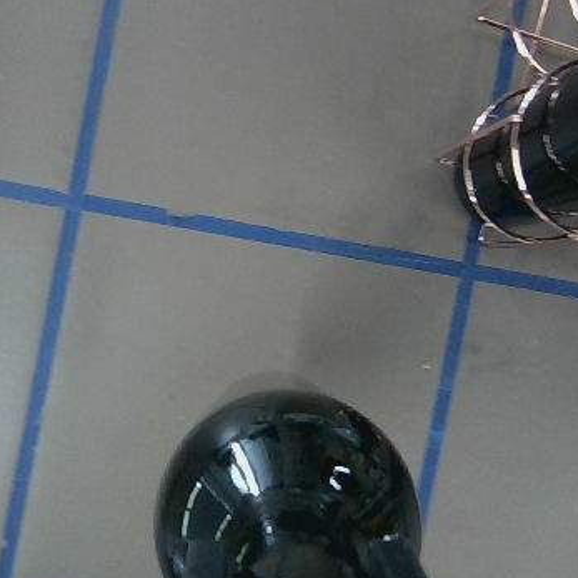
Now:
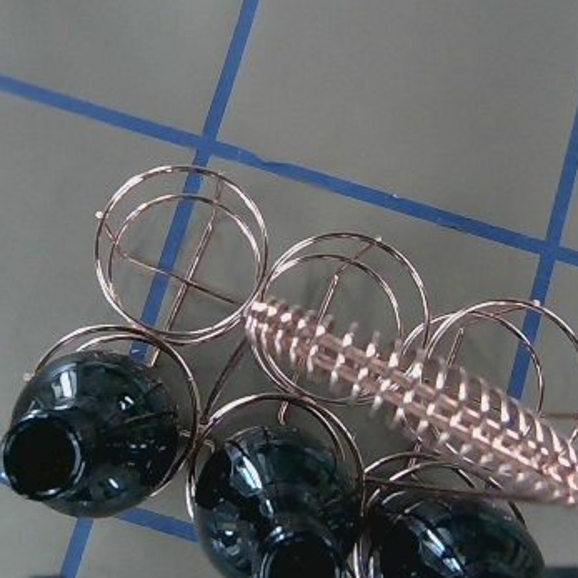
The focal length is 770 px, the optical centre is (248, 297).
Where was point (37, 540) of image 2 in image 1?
[421, 314]
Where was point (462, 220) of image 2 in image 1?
out of view
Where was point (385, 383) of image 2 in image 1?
moved
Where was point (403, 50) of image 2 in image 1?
out of view
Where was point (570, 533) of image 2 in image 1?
out of view
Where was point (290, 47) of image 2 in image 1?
out of view
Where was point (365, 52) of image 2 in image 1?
out of view
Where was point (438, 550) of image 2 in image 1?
out of view
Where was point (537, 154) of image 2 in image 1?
out of view
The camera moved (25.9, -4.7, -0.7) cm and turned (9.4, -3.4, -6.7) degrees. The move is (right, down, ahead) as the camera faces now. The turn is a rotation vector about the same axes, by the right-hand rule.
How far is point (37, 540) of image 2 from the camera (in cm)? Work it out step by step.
Same point in image 1: (421, 314)
Lens distortion: small
Without the rotation = (421, 314) rotated by (-9.4, 3.4, 6.7) degrees = (463, 467)
Shift in x = 463 - 37 = 426 px
Pixels from centre = 463 - 248 = 215 px
Depth = (focal length × move right - pixels from centre × move ahead) / shift = (770 × 25.9 - 215 × (-0.7)) / 426 = (19943 - (-150.5)) / 426 = 20093.5 / 426 = 47.2 cm
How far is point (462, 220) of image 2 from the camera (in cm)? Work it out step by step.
Same point in image 1: out of view, so can't triangulate
Depth by eye ≈ 50.6 cm
